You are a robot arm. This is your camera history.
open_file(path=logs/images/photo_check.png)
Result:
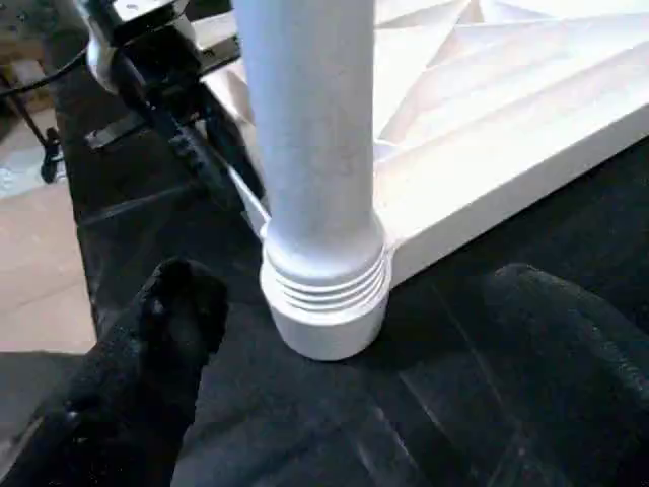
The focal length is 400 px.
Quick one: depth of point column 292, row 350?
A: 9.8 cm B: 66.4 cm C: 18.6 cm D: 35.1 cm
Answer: C
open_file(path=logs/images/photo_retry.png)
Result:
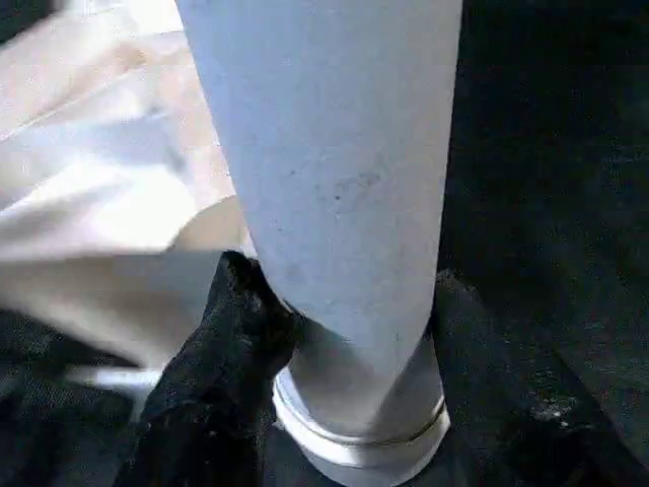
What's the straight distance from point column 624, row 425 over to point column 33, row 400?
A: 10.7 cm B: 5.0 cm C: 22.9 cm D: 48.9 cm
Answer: C
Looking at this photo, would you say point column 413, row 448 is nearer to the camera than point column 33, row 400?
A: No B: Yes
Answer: B
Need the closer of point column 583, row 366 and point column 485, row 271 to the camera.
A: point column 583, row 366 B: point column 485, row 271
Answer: A
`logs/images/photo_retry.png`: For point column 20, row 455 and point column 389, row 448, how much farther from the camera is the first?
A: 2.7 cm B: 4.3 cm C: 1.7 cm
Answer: B
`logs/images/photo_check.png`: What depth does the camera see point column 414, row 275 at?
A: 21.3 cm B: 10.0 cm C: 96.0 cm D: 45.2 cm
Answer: A
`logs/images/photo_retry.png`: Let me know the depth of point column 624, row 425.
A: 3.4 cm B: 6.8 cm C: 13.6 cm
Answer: C
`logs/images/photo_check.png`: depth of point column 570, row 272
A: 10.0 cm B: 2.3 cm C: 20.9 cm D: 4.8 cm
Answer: C
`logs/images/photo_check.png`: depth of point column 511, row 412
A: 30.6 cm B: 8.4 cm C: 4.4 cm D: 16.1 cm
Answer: D
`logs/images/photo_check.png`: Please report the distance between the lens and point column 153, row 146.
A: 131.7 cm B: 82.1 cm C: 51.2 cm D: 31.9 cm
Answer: D
